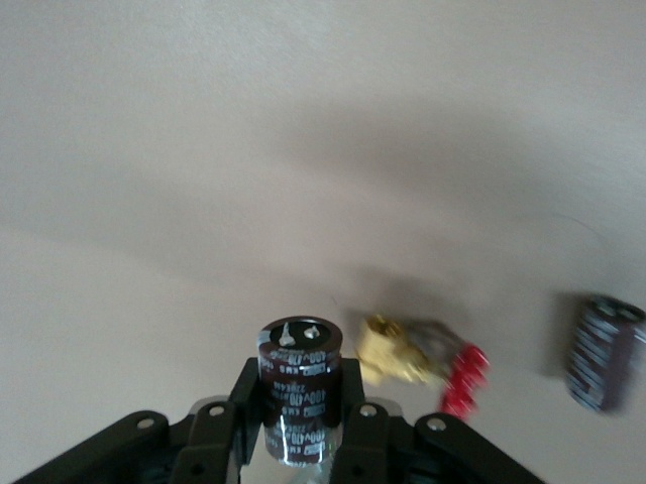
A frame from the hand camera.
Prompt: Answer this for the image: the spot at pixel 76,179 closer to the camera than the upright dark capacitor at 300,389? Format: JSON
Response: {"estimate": false}

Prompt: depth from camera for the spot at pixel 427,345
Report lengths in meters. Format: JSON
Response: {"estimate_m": 0.253}

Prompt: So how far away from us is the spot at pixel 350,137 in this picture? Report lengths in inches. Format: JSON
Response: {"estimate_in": 8.4}

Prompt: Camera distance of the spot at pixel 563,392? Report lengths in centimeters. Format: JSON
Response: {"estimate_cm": 25.8}

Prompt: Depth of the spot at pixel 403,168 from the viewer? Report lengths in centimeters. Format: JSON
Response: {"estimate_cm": 21.6}

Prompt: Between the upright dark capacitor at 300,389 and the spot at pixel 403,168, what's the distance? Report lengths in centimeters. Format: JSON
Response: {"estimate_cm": 13.5}

